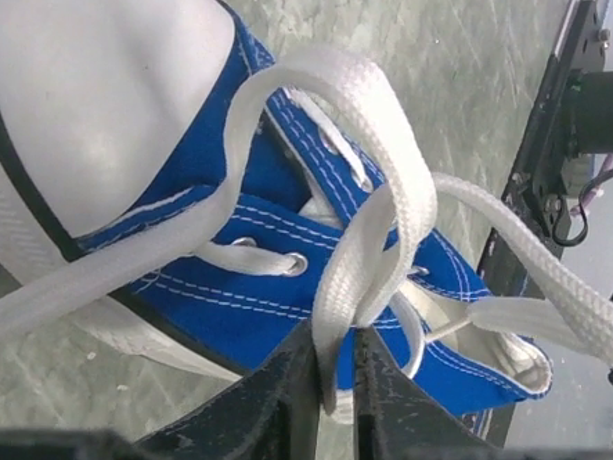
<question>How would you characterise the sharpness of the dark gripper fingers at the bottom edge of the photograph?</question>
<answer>They appear rather soft and blurred.</answer>
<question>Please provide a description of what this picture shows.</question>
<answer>A close-up view shows a blue canvas shoe with a white toe cap and loose white laces resting on a speckled grey-green surface, with dark gripper fingers at the bottom edge holding or touching a lace.</answer>
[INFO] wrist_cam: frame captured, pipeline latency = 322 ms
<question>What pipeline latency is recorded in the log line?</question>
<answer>322 ms</answer>
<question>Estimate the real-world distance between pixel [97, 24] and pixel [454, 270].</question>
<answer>5 inches</answer>
